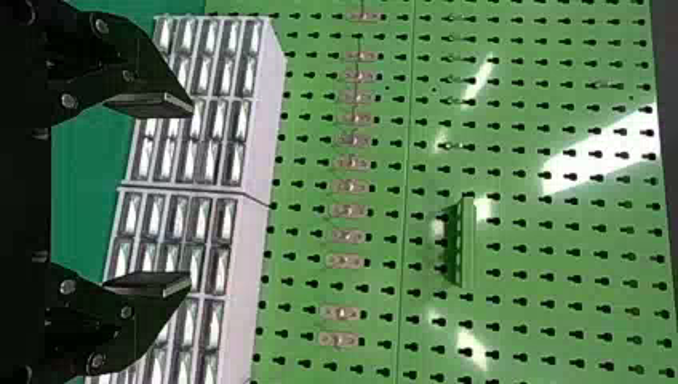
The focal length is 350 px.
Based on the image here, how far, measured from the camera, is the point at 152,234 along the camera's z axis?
0.555 meters

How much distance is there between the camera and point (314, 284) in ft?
2.279

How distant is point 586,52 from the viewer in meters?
0.718

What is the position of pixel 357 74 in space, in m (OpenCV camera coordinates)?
(0.037, -0.263, 0.751)

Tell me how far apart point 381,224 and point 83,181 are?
503 millimetres

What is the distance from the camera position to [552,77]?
2.341 ft

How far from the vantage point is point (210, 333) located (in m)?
0.524

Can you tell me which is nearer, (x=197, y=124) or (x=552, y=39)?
(x=197, y=124)

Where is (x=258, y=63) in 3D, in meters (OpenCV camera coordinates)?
(-0.144, -0.231, 0.604)

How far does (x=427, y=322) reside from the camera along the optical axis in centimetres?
64.6

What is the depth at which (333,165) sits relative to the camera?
0.717m

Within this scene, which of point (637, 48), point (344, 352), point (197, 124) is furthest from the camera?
point (637, 48)

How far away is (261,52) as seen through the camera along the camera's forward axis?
609 mm

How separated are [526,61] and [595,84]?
0.473 feet

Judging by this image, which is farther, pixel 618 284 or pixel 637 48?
pixel 637 48

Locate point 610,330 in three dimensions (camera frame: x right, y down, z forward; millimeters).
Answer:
(487, 245, 618)

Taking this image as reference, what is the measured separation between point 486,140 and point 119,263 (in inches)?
27.80

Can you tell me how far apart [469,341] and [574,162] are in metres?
0.407

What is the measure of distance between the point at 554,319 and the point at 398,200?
35.7 centimetres

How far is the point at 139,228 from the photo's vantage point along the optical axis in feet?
1.828

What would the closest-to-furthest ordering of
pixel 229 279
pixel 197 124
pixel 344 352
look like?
pixel 229 279, pixel 197 124, pixel 344 352

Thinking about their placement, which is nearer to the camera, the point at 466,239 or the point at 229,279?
the point at 229,279

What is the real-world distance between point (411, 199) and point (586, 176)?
343 millimetres
